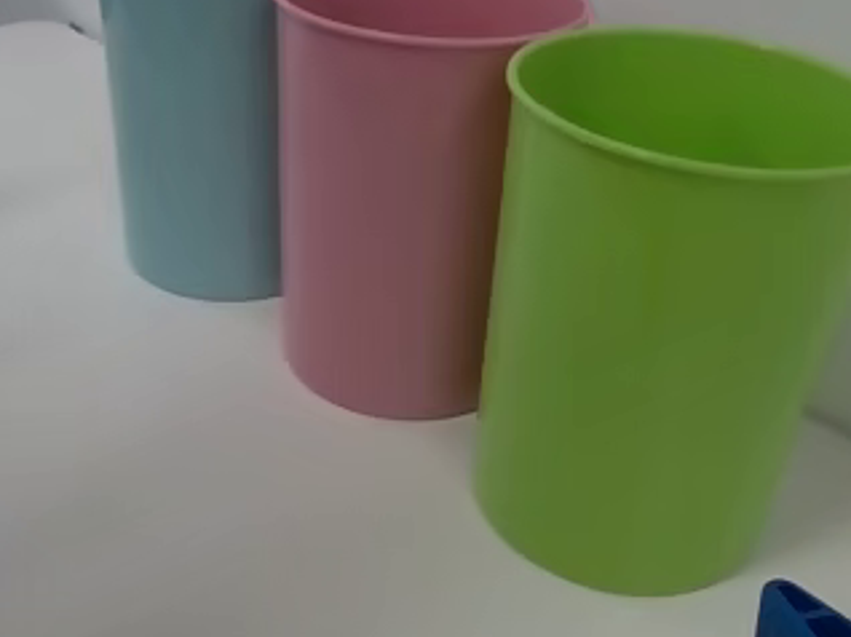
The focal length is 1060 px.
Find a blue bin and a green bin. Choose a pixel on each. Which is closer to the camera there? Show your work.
Blue bin: at (188, 25), depth ≈ 58.1 cm
Green bin: at (670, 268), depth ≈ 39.7 cm
Compare the depths: 39.7 < 58.1
Closer: green bin
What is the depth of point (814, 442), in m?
0.599
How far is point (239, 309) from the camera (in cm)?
68.4
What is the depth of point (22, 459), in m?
0.551
